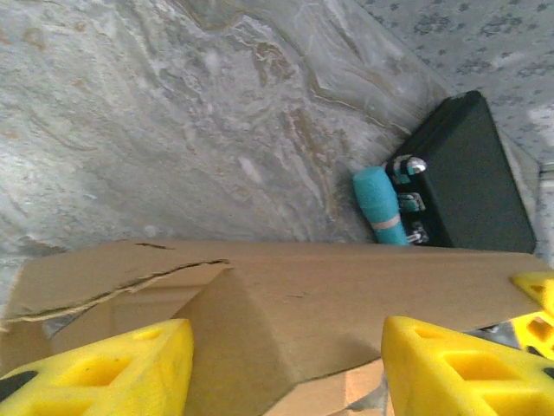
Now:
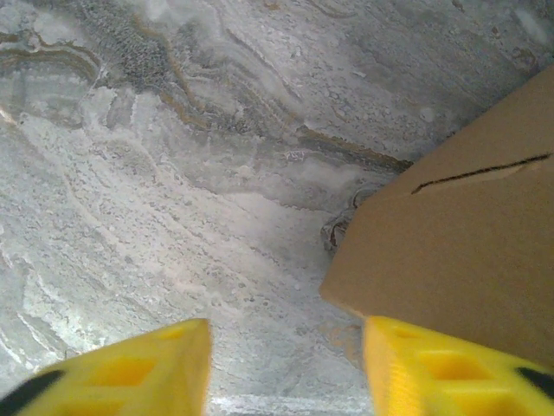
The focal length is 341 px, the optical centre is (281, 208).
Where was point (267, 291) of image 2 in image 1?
out of view
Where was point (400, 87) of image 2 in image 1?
[128, 209]
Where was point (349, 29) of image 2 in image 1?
[86, 159]
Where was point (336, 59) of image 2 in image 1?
[69, 183]
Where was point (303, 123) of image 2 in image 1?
[26, 234]
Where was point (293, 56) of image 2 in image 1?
[25, 178]
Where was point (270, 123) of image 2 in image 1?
out of view
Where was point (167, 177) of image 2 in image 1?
out of view
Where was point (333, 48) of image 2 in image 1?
[68, 174]
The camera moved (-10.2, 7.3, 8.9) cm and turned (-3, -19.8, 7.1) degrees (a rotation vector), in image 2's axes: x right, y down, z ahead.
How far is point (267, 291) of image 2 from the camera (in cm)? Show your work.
Match in image 1: out of view, so can't triangulate
Depth by eye ≈ 19.7 cm
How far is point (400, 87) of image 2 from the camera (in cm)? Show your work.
Match in image 1: (128, 209)
Lens distortion: small
With the camera's turn undone = (128, 209) rotated by (3, 19.8, -7.1) degrees = (255, 202)
Shift in x = 255 - 400 = -145 px
Pixels from centre = 255 - 281 = -26 px
Depth = (focal length * move right - pixels from centre * move ahead) / shift = (341 * (-10.2) - (-26) * 8.9) / (-145) = (-3478.2 - (-231.4)) / (-145) = -3246.8 / (-145) = 22.4 cm
